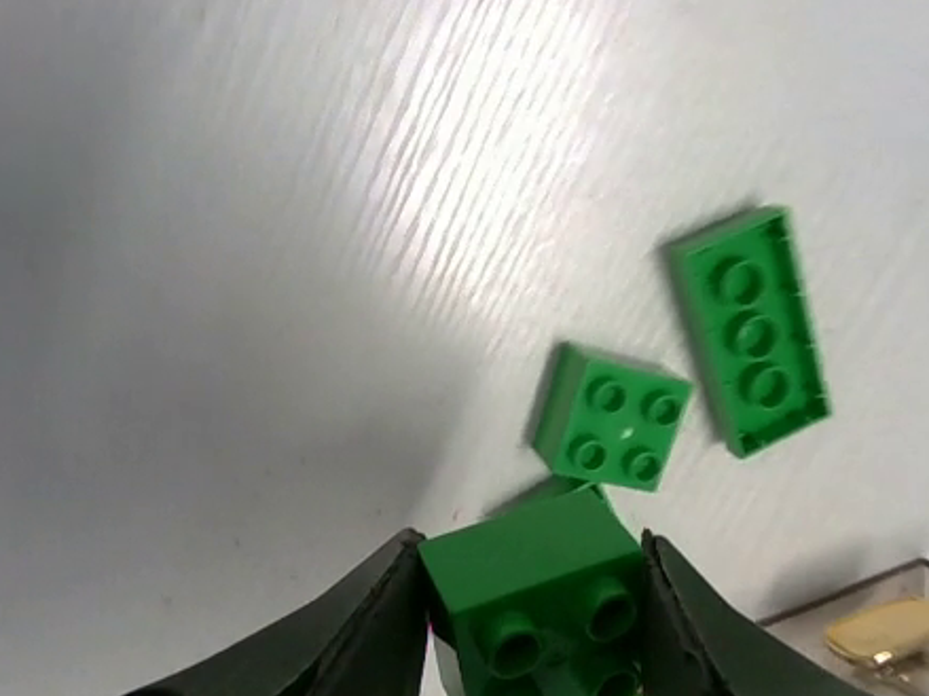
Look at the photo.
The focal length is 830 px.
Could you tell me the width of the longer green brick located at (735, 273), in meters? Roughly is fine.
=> Maybe 0.03m.
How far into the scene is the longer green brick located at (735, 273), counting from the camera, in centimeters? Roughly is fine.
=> Around 22cm.
